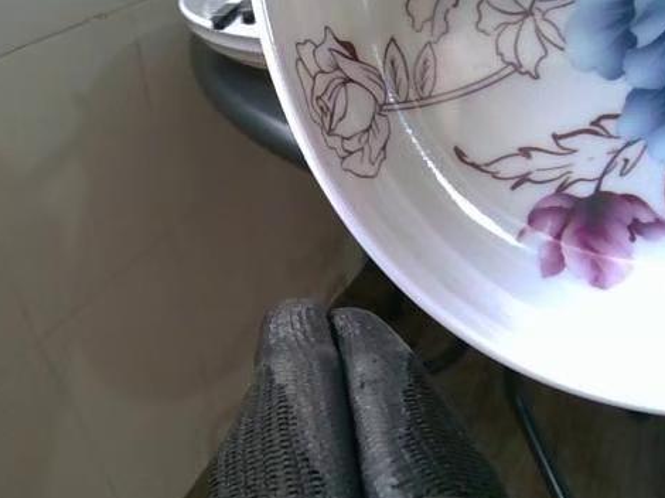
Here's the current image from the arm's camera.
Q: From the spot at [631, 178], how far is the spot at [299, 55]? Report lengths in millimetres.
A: 85
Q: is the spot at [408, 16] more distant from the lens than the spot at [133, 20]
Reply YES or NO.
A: NO
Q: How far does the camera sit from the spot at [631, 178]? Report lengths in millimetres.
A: 144
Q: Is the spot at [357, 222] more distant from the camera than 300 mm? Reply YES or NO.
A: NO
